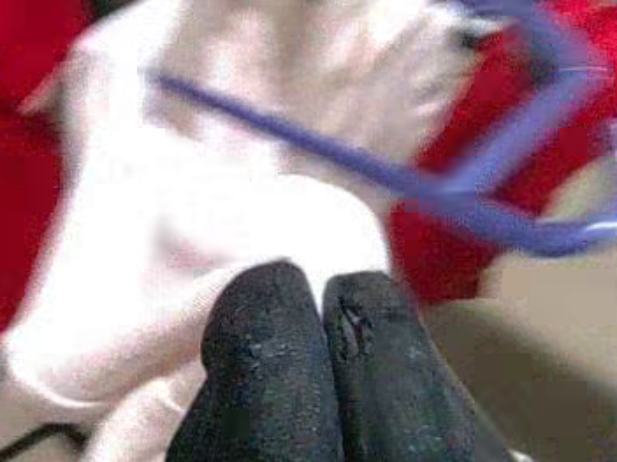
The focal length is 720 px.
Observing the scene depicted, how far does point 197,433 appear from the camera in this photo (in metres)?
0.064

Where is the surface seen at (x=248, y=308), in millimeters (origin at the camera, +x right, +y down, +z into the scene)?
(-6, 8, 75)

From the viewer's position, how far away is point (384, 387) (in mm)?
69

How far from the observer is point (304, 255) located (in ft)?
0.393

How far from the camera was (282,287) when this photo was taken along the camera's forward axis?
81 mm

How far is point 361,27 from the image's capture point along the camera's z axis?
484mm

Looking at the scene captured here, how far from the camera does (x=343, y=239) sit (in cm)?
12.1

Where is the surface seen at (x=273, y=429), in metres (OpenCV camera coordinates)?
(-0.003, 0.017, 0.060)

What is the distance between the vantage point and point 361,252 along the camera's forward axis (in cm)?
11.9

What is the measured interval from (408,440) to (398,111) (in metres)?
0.468

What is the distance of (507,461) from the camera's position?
0.217 feet

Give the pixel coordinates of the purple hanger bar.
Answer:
[479,171]
